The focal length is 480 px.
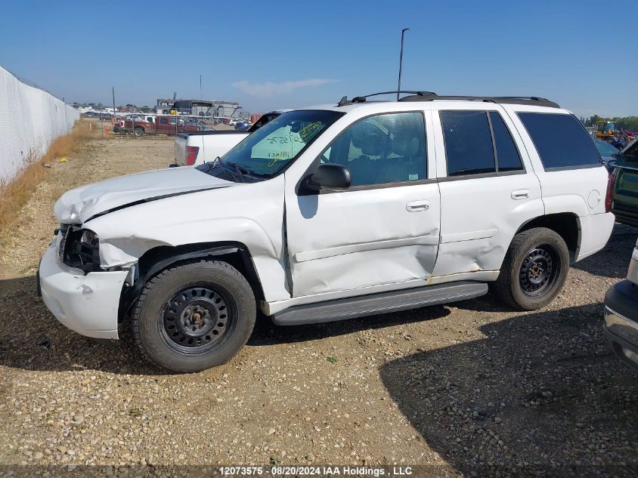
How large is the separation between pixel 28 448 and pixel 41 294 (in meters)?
1.15

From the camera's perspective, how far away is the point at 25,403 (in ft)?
9.87

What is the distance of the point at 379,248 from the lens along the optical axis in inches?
145

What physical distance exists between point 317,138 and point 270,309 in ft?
4.38

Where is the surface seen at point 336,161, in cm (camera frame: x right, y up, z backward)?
(14, 60, -369)

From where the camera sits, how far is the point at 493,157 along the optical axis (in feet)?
13.8

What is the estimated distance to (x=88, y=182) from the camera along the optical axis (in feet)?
39.4

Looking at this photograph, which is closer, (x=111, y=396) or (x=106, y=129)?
(x=111, y=396)

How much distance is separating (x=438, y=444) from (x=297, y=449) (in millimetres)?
840

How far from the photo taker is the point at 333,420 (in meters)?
3.03

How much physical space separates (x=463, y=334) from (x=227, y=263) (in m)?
2.21

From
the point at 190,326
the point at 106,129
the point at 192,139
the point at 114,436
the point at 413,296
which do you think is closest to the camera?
the point at 114,436

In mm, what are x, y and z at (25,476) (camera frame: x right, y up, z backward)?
(-1495, -1208, -2421)

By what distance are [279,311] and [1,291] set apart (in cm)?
314

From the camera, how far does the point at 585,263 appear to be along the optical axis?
6.39 meters

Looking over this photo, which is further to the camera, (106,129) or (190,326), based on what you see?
(106,129)

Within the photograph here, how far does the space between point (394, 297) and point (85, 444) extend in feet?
7.81

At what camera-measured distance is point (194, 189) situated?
336cm

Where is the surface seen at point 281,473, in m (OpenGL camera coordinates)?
(-0.20, -1.26, -2.55)

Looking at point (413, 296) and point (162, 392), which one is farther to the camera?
point (413, 296)

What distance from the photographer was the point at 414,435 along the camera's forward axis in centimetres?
290

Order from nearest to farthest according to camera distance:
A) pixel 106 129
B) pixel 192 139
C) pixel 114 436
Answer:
pixel 114 436
pixel 192 139
pixel 106 129

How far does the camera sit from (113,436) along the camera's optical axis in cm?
278
